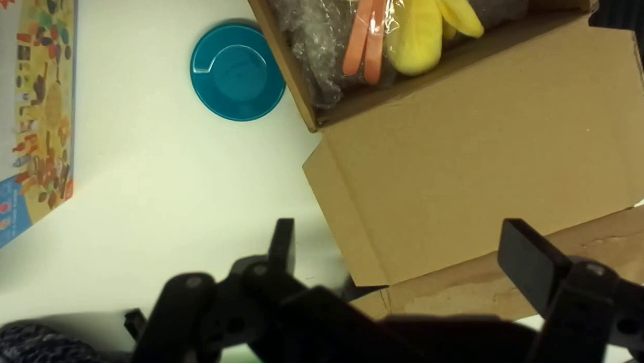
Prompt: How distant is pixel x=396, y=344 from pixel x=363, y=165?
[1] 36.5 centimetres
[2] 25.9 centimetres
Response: [2] 25.9 centimetres

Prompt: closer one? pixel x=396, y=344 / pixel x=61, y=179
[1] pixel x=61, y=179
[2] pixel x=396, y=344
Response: [2] pixel x=396, y=344

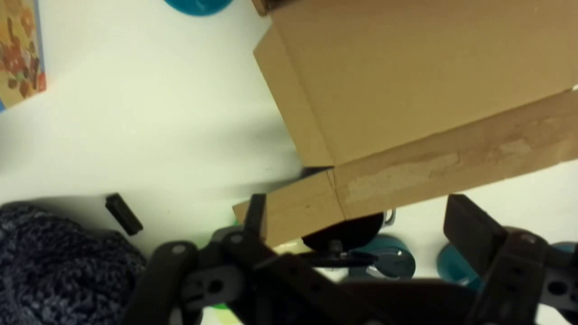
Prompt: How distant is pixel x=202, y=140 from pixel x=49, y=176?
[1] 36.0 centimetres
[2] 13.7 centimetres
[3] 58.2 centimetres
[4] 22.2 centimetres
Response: [4] 22.2 centimetres

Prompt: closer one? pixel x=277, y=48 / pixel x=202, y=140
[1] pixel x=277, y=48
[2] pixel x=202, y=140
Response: [1] pixel x=277, y=48

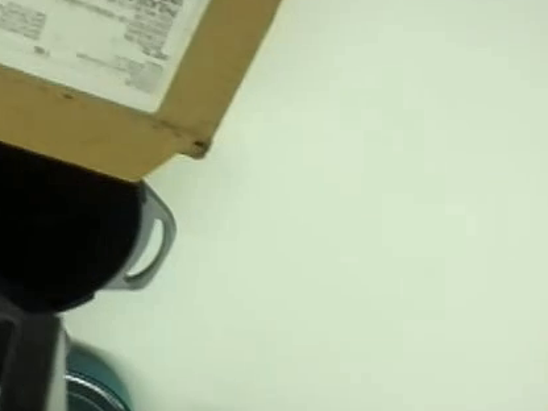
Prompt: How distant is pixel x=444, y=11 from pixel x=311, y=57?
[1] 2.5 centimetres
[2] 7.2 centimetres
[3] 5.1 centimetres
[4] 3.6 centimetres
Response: [2] 7.2 centimetres

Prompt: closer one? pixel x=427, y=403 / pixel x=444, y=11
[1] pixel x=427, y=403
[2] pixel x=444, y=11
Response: [2] pixel x=444, y=11

